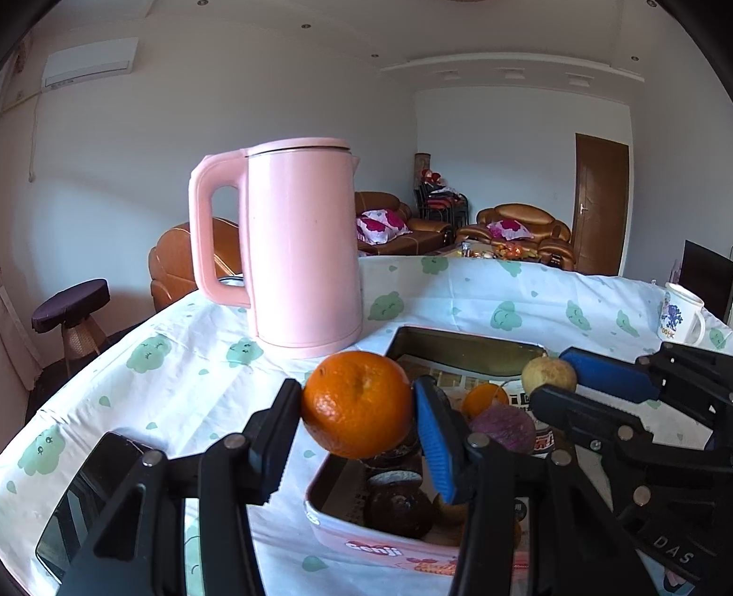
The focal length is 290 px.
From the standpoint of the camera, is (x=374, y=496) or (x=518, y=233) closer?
(x=374, y=496)

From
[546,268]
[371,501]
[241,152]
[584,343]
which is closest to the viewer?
[371,501]

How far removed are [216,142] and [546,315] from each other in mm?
2577

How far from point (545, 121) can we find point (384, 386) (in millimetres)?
4720

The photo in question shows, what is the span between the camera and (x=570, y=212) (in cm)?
325.3

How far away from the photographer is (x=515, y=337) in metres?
0.34

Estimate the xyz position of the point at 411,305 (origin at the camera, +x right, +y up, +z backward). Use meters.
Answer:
(0.064, -0.010, -0.409)

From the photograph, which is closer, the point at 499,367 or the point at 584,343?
the point at 499,367

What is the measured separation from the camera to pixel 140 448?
0.15m

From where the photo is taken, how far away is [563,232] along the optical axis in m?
3.09

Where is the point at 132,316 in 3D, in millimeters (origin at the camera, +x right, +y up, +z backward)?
(-1813, -120, -1688)

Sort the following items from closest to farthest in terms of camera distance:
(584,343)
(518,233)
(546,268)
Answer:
(584,343), (546,268), (518,233)

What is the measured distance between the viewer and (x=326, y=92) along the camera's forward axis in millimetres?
2688

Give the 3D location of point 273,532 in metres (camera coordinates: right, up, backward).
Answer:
(-0.053, -0.137, -0.121)

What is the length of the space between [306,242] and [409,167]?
457.8cm

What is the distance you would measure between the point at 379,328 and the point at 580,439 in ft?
0.97

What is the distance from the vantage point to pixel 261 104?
7.049 feet

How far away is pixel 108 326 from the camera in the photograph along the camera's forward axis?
4.995ft

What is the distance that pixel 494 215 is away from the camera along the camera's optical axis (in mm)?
3607

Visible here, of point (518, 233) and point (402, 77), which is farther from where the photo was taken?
point (402, 77)

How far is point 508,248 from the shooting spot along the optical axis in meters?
2.09

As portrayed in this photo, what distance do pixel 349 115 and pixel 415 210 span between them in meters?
1.89

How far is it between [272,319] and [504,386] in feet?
0.81
